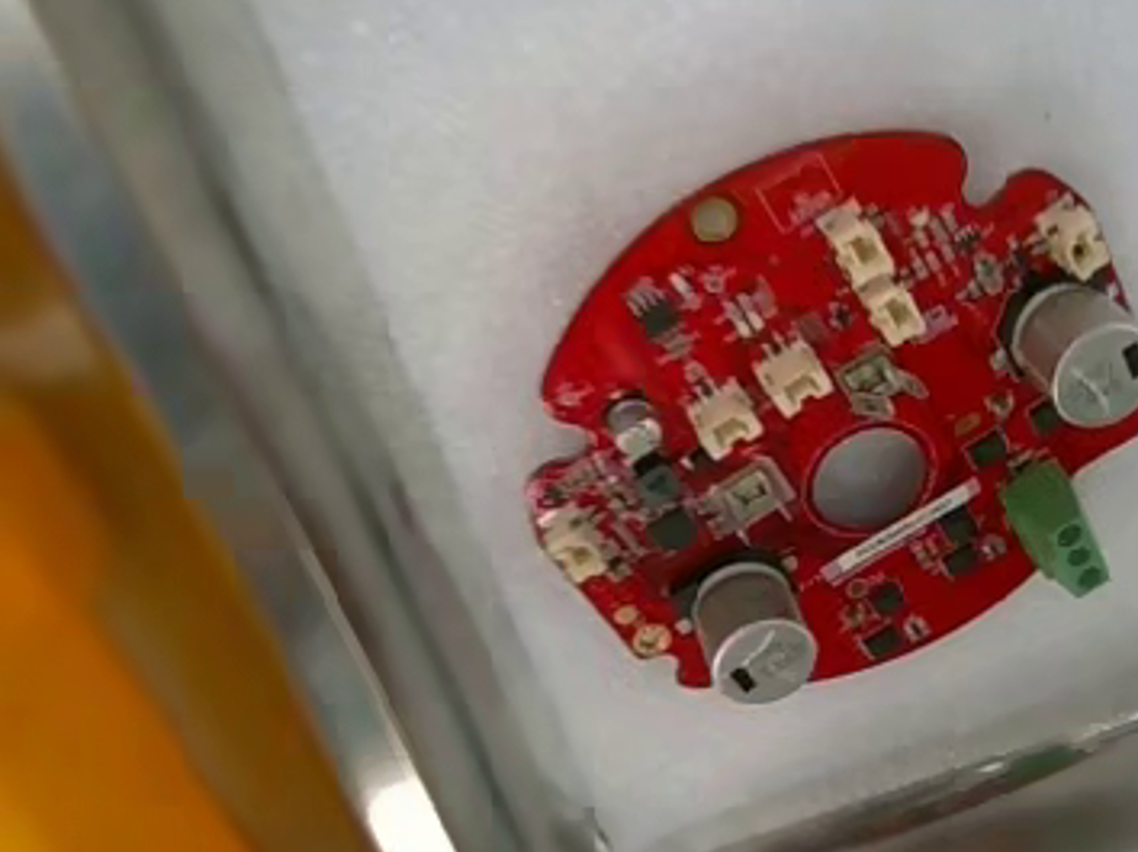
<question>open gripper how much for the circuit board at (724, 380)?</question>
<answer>Edge to edge, the circuit board at (724, 380) spans 8.8 cm.</answer>
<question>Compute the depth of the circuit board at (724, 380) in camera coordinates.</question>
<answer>In camera coordinates, the circuit board at (724, 380) has a depth of 17.6 cm.</answer>
